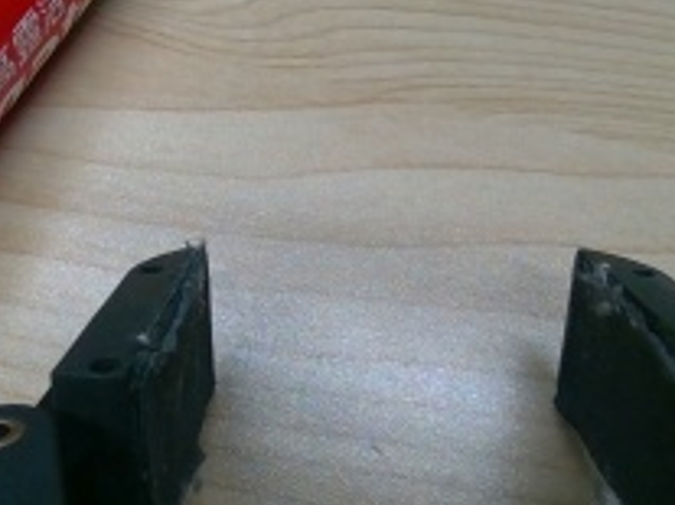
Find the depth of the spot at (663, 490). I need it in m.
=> 0.072
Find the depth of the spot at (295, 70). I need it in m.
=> 0.144
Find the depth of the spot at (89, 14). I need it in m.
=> 0.151
